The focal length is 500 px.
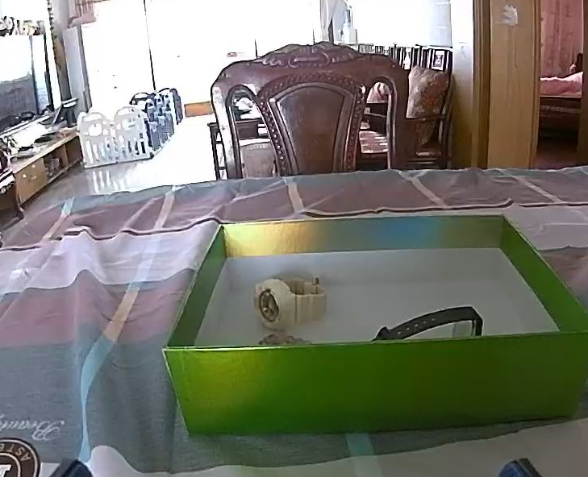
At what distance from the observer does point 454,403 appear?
0.291 metres

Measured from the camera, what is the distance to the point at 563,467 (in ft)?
0.836

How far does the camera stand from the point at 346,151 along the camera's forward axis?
114.1cm

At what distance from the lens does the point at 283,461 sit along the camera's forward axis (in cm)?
28.7

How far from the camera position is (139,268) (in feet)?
1.872

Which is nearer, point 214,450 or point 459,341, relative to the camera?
point 459,341

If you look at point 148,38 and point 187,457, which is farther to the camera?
point 148,38

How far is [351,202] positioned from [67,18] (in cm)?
591.1

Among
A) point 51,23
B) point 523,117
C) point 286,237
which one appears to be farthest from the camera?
point 51,23

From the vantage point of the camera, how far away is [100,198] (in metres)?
0.854

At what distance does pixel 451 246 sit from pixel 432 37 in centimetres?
292.9

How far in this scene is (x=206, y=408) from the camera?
0.300 metres

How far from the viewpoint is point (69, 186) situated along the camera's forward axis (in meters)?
4.193

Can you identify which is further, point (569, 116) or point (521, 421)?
point (569, 116)

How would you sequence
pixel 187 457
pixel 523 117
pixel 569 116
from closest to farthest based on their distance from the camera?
1. pixel 187 457
2. pixel 523 117
3. pixel 569 116

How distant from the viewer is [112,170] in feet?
14.626

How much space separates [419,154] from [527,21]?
1.000 metres

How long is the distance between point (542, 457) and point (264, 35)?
5.833m

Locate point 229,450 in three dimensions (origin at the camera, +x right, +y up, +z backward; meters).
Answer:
(-0.042, -0.136, -0.297)

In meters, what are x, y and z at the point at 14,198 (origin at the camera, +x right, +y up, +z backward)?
(-2.152, 0.383, -3.414)

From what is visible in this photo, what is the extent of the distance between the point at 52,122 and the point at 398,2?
3.625 m

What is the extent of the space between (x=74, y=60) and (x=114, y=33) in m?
0.561

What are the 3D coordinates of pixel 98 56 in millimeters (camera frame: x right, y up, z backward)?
(-2294, 2254, -5364)
